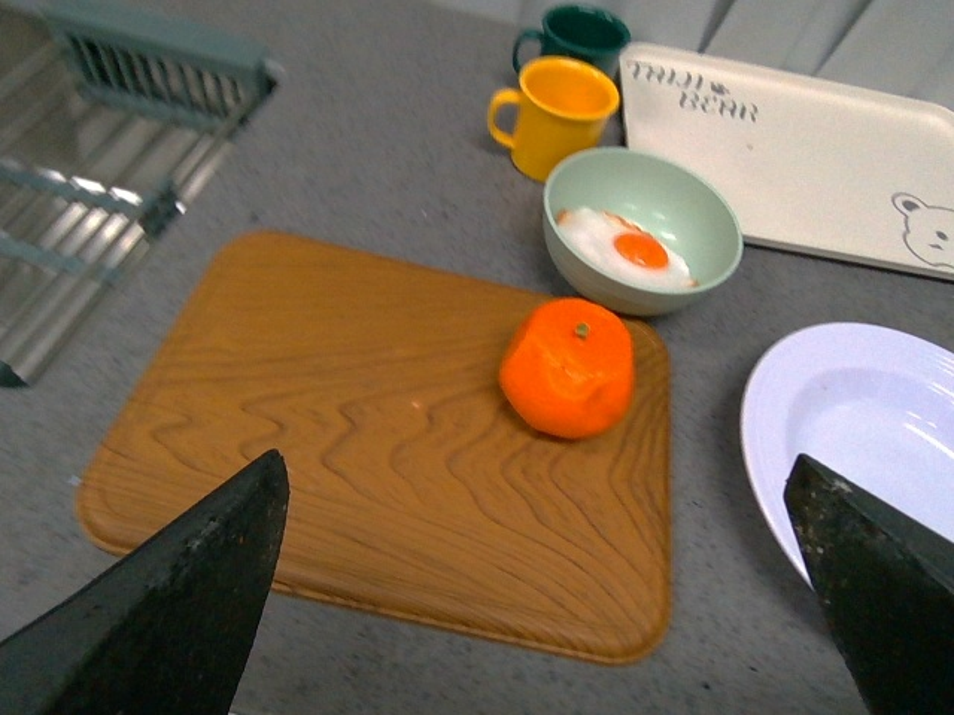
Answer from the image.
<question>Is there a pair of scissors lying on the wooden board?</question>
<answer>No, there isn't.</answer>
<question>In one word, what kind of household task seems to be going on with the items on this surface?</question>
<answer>Tidying</answer>
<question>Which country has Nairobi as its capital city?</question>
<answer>Nairobi is the capital of Kenya.</answer>
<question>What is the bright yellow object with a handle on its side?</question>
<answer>A yellow mug</answer>
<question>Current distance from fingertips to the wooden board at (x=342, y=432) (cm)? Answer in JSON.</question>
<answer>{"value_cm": 23.5}</answer>
